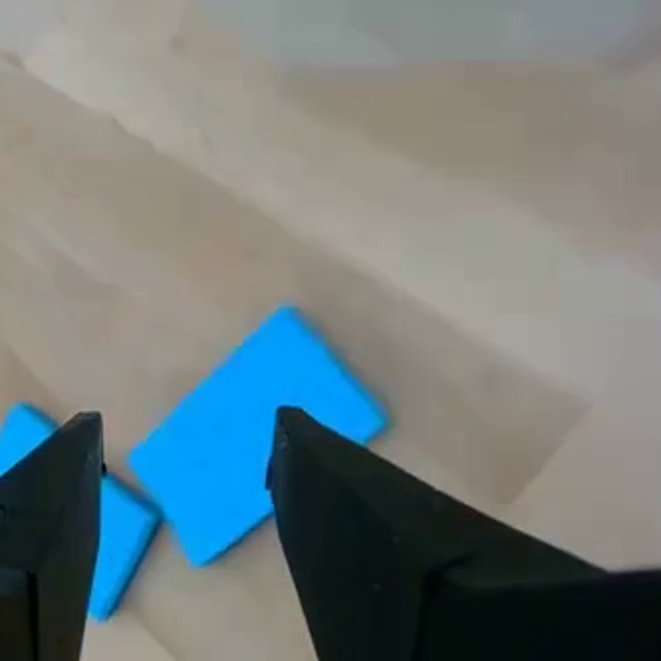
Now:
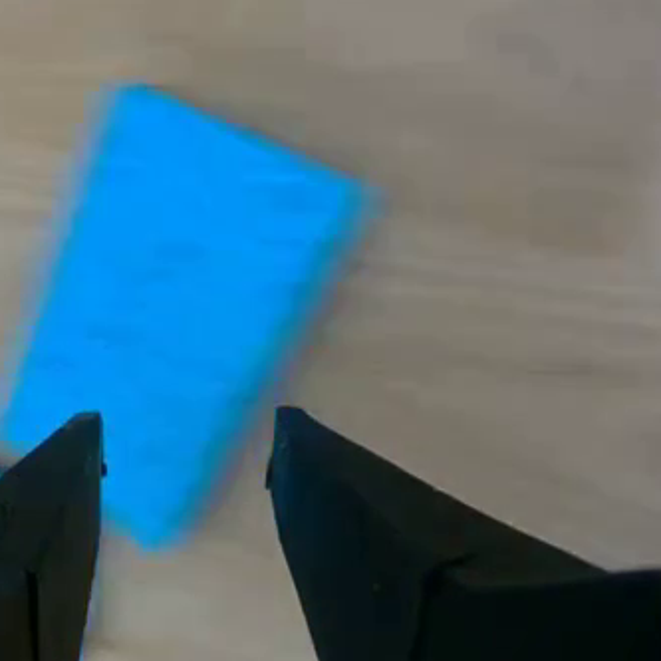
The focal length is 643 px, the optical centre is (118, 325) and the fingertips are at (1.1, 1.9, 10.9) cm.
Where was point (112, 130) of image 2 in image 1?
[265, 326]
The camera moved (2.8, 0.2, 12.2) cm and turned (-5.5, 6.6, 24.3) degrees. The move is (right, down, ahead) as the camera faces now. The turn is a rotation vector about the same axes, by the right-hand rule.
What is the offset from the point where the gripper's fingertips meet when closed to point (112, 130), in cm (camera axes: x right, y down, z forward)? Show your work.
In image 1: (265, 326)
Lens distortion: small
With the camera's turn undone = (265, 326) rotated by (5.5, -6.6, -24.3) degrees = (166, 222)
Shift in y = 222 - 130 = 92 px
Pixels from centre = 222 - 325 = -103 px
Depth = (focal length × move down - pixels from centre × move ahead) / shift = (643 × 0.2 - (-103) × 12.2) / 92 = (128.6 - (-1256.6)) / 92 = 1385.2 / 92 = 15.1 cm
Right of the camera = (x - centre x) × depth / focal length = (112 - 118) × 15.1 / 643 = -0.1 cm
Down from the camera = (y - centre y) × depth / focal length = (130 - 325) × 15.1 / 643 = -4.6 cm
From the fingertips = (right, down, depth) - fingertips = (-0.1, -4.6, 15.1) - (1.1, 1.9, 10.9) = (-1.2, -6.5, 4.2) cm
Between the fingers? no
